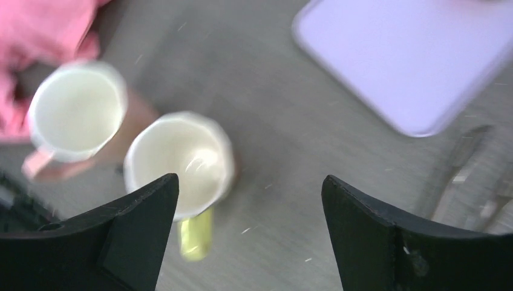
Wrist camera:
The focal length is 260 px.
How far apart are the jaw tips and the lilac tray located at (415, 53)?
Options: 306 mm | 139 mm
306 mm
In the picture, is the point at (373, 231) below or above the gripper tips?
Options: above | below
below
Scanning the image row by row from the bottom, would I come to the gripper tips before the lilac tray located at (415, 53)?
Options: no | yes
yes
